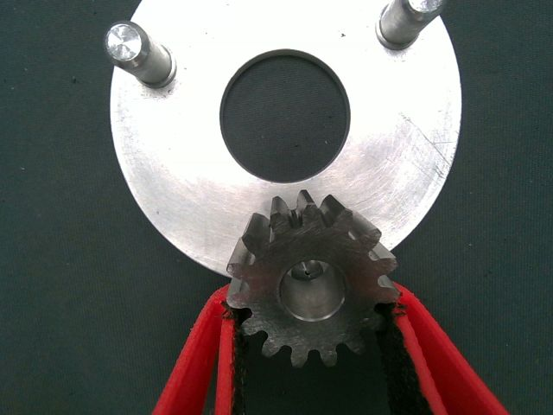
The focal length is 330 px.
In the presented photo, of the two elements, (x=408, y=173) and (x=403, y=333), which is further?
(x=408, y=173)

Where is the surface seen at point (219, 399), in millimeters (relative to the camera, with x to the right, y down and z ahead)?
(-11, 36, 64)

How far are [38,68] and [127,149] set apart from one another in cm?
5.1

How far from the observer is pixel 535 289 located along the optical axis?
0.15m

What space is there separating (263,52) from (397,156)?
0.215ft

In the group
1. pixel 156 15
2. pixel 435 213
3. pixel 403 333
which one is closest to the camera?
pixel 403 333

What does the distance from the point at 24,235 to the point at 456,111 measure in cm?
18.8

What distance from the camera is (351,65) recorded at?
4.95 inches

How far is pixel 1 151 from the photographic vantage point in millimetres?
139

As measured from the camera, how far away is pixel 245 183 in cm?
13.3

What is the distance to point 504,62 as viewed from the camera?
133 millimetres

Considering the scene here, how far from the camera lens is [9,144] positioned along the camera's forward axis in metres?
0.14

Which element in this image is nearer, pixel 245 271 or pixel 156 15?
pixel 245 271

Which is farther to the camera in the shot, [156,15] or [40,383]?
[40,383]

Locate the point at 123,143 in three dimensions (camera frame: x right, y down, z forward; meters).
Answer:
(-0.061, -0.027, 0.130)

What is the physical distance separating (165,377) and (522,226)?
174 mm

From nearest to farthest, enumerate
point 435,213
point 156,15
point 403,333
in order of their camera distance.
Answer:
point 403,333
point 156,15
point 435,213

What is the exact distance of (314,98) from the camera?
0.14 meters

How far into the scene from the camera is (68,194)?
0.14 m

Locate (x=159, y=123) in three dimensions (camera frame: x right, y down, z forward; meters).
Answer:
(-0.046, -0.035, 0.129)

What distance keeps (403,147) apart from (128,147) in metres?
0.11

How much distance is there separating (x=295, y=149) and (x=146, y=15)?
0.245 feet

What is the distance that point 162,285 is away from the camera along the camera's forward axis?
5.80 inches
